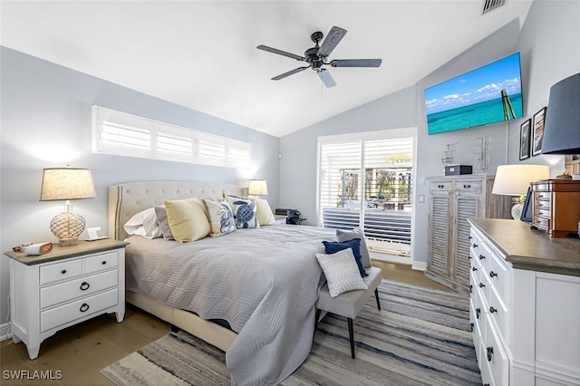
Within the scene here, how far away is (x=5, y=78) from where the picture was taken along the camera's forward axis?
2162 millimetres

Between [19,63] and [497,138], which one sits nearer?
[19,63]

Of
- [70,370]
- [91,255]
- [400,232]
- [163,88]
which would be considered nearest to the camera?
[70,370]

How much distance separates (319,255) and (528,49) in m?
3.27

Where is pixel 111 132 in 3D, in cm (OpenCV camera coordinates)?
(-201, -68, 287)

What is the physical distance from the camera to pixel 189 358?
6.38 feet

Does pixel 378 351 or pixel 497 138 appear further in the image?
pixel 497 138

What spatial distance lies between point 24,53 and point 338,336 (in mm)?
3728

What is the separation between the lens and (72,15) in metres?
2.03

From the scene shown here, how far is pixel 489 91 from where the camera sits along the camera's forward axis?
3.17 m

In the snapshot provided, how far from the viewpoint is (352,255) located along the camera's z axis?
227cm

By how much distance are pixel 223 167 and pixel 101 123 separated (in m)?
1.85

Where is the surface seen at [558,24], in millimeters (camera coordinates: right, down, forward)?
(2213, -1392, 2100)

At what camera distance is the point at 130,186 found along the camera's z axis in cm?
298

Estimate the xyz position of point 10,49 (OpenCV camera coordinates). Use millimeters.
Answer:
(-2380, -1223, 2170)

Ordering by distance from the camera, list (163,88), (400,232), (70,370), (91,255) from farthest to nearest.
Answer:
(400,232), (163,88), (91,255), (70,370)

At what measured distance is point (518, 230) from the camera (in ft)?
4.81

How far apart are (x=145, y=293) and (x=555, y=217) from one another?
304 centimetres

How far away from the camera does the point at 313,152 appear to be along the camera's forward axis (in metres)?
5.33

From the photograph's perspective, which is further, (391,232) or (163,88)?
(391,232)

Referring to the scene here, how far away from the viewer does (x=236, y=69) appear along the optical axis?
3.14 metres

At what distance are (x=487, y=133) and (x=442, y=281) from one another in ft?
7.11

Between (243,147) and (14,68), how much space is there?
2953 millimetres
